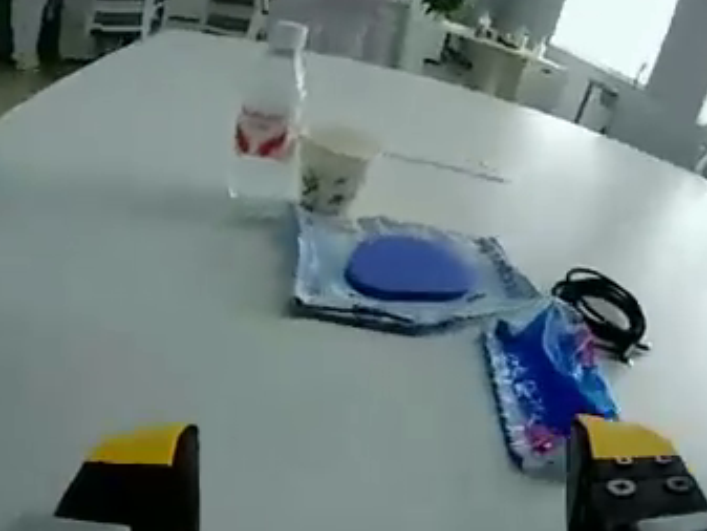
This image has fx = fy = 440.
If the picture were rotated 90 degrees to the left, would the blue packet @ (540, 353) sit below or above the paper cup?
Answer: Above.
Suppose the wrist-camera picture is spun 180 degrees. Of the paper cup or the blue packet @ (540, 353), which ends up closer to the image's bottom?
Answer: The paper cup.
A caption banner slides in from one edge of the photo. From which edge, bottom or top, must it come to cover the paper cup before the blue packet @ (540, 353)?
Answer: Top.
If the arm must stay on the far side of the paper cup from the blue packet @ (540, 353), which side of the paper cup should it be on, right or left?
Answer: Left.
